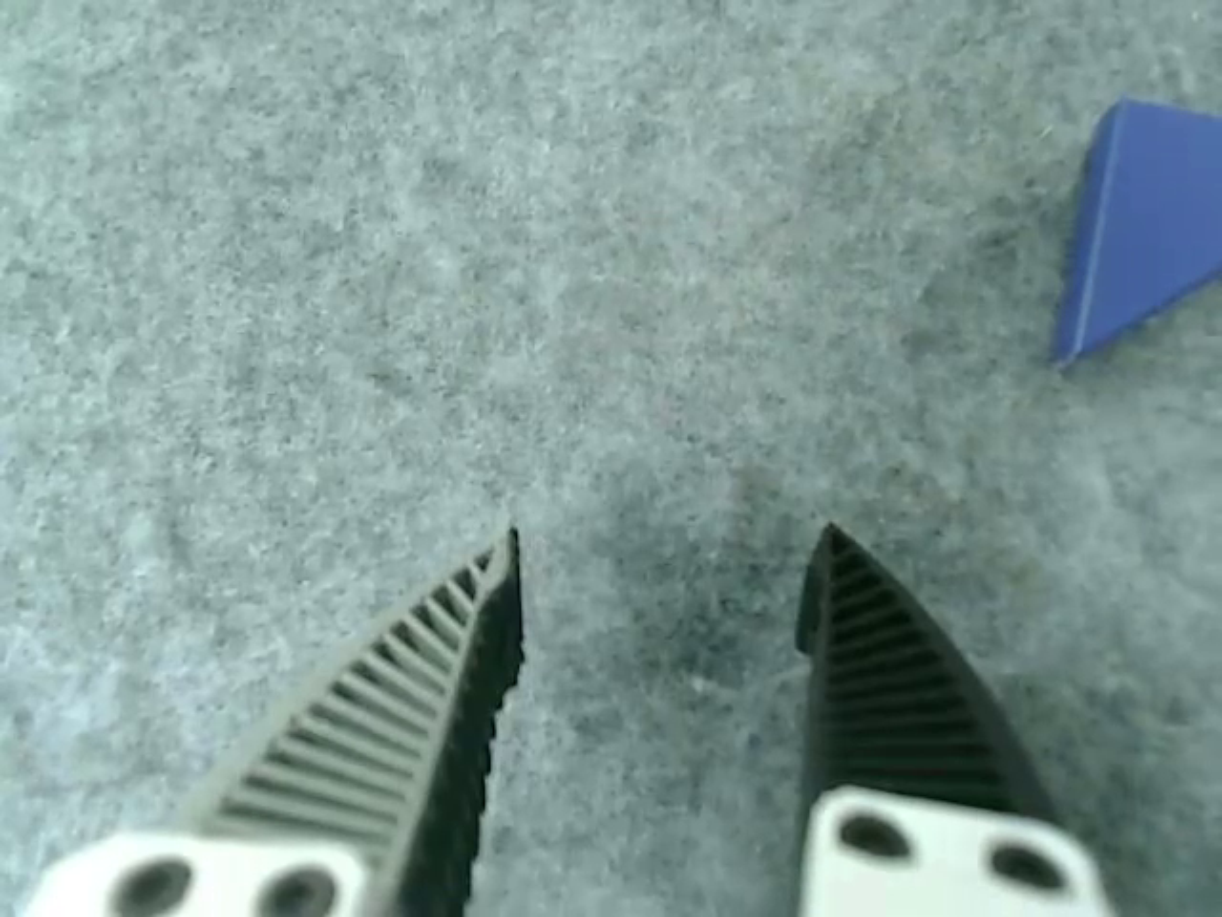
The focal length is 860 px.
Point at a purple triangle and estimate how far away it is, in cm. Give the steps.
Position in the image: (1146, 218)
Opposite edges: (1133, 325), (1170, 106)
Apparent size = √((1170 - 1133)² + (325 - 106)²) = 222 px
Physical size ≈ 4.0 cm
Distance = focal length · physical size / apparent size = 860 · 4.0 / 222 = 15.5 cm
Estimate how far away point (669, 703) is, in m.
0.147
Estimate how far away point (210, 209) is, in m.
0.177
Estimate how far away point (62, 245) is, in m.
0.179
